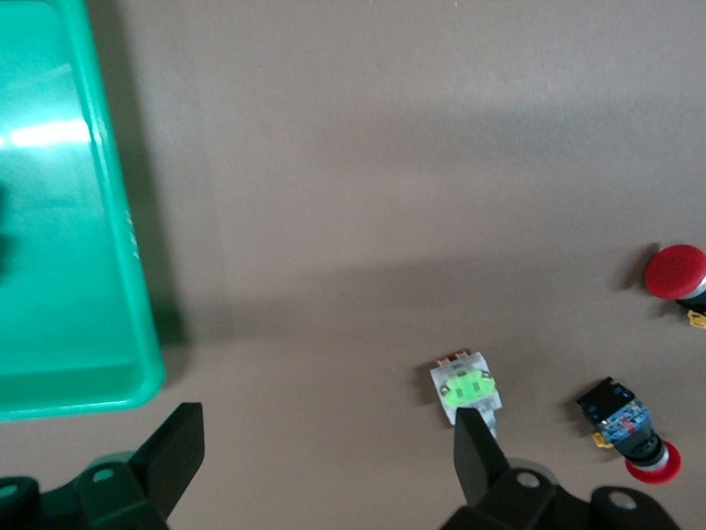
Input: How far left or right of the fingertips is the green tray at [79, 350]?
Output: Left 17.2 centimetres
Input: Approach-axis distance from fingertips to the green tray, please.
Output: 11.6 centimetres
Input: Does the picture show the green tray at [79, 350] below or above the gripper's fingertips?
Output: Above
